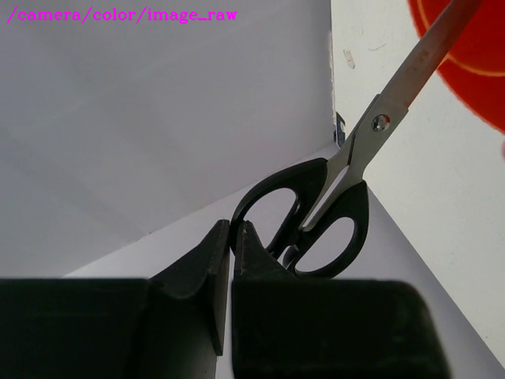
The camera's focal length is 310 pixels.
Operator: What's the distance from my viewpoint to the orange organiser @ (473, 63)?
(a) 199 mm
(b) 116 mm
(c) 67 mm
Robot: (b)
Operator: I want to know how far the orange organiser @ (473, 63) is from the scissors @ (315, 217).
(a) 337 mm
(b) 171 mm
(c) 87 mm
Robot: (c)
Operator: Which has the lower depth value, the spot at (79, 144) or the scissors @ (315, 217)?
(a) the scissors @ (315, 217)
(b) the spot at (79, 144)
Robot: (a)
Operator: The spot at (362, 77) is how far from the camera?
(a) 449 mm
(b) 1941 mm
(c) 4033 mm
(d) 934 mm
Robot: (a)
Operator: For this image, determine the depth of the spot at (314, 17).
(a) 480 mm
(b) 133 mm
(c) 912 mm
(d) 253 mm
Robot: (a)
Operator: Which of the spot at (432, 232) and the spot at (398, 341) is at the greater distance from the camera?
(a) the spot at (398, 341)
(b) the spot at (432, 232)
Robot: (b)
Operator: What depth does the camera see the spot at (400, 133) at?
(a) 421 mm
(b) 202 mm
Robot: (a)
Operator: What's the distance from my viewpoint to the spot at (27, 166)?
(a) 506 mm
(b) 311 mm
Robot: (a)
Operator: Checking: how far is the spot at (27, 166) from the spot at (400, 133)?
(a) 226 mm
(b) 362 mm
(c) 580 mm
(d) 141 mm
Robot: (c)
